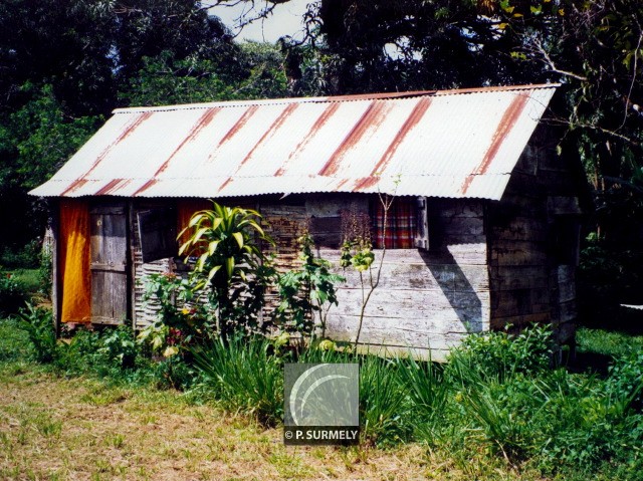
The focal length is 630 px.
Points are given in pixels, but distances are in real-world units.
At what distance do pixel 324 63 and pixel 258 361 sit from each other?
1092 cm

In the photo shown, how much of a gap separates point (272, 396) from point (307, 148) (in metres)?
4.43

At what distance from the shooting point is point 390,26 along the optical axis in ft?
52.0

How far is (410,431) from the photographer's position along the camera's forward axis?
235 inches

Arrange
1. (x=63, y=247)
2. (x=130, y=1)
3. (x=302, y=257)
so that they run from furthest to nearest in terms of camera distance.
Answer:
(x=130, y=1)
(x=63, y=247)
(x=302, y=257)

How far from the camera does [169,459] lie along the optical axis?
5.64m

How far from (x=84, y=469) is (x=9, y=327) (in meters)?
7.48

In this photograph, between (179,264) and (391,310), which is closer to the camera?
(391,310)

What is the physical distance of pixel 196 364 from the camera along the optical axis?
7895 millimetres

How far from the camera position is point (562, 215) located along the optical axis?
10.0m

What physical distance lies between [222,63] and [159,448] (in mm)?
20079

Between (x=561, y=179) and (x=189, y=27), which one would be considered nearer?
(x=561, y=179)

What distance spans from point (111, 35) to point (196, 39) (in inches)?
125

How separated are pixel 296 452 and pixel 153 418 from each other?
1820mm

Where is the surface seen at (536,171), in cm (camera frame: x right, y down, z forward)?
(321, -104, 938)

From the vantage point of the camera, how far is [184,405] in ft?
23.3

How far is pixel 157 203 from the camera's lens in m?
10.2

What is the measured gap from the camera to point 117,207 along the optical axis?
34.5 feet

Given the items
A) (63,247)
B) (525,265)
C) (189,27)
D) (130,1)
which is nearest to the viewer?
(525,265)

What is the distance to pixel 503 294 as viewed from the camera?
815 centimetres

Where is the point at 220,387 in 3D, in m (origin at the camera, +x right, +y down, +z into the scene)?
(-1.12, 1.63, 6.97)

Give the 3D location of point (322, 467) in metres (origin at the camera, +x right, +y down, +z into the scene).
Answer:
(0.00, 1.97, 5.45)

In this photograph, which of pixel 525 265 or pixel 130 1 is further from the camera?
pixel 130 1
